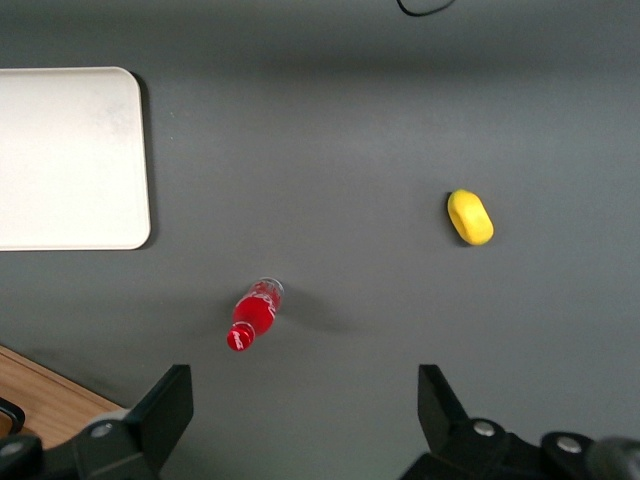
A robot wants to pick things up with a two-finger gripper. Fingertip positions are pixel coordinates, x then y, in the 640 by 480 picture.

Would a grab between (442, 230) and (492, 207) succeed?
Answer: Yes

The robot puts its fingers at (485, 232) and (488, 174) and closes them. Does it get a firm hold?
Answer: No

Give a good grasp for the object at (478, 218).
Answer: [[464, 245], [471, 188]]

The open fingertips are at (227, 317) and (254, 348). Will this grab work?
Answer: Yes

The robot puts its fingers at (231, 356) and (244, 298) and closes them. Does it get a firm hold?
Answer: Yes

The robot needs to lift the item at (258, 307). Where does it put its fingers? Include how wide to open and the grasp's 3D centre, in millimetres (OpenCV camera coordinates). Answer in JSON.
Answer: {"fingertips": [[232, 301], [252, 357]], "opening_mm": 73, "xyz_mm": [-96, 105, 452]}

